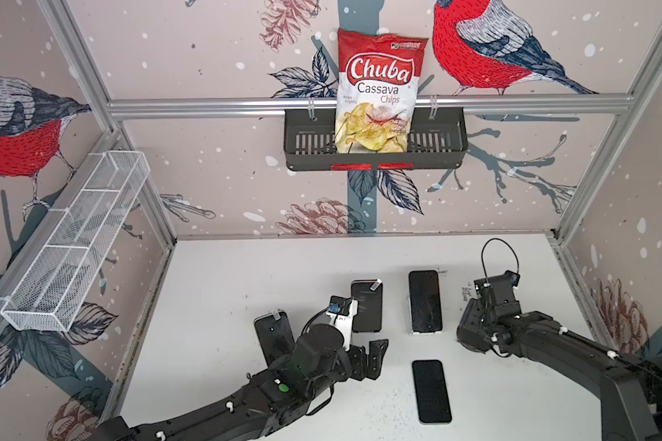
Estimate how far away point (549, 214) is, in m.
1.229
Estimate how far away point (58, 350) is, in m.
0.816
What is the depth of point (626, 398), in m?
0.466
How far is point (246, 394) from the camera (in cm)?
57.6
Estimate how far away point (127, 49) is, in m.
0.884
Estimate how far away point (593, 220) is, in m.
1.187
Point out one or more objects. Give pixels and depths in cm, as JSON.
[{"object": "silver-edged black phone", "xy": [424, 284], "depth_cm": 97.5}, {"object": "green-edged black phone", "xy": [433, 401], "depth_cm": 90.8}, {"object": "Chuba cassava chips bag", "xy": [376, 72], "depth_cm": 84.2}]
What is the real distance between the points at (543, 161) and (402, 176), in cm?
37.4
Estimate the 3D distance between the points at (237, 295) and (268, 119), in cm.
46.0
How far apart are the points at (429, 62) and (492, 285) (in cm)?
50.8
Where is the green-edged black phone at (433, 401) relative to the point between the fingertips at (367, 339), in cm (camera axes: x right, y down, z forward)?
15.1, 15.1, 9.0
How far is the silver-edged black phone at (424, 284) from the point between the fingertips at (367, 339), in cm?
23.7
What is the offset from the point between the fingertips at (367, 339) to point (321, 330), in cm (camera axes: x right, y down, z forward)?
-8.1, -4.3, -17.6
